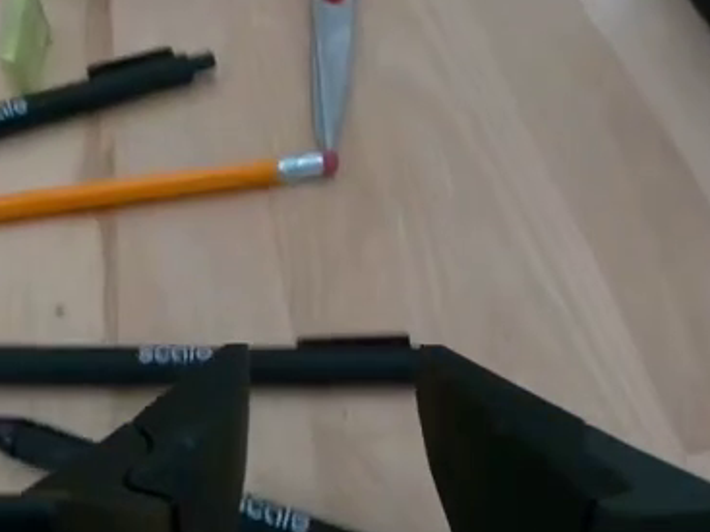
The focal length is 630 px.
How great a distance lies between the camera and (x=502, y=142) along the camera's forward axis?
21.6 cm

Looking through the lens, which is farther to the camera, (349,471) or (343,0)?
(343,0)

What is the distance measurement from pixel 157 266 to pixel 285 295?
1.46 inches

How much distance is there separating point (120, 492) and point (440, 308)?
131 millimetres

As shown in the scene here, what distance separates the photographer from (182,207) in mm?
183

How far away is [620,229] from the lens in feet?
0.667

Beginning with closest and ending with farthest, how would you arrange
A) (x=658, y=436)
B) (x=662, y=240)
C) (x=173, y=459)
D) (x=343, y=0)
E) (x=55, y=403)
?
(x=173, y=459) → (x=55, y=403) → (x=658, y=436) → (x=662, y=240) → (x=343, y=0)

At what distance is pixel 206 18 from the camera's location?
22.8 cm

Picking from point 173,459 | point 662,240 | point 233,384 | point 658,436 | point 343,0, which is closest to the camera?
point 173,459

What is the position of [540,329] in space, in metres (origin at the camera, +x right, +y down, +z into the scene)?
(0.050, 0.017, 0.180)

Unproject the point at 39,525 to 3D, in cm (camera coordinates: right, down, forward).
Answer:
(-1.7, 1.4, 3.3)

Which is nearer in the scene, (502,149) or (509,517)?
(509,517)

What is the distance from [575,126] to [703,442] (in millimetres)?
108

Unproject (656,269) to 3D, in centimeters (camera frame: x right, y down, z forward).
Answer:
(8.8, 0.1, 19.7)

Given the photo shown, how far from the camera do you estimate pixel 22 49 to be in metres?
0.189

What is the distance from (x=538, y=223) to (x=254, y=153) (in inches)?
3.56

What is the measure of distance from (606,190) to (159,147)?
143 mm

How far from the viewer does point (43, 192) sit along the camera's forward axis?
0.171 meters

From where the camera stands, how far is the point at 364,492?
0.488 ft

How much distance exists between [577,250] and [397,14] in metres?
0.115

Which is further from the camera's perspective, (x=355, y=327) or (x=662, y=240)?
(x=662, y=240)

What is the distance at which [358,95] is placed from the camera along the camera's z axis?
0.218 meters

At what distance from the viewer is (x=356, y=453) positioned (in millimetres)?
153
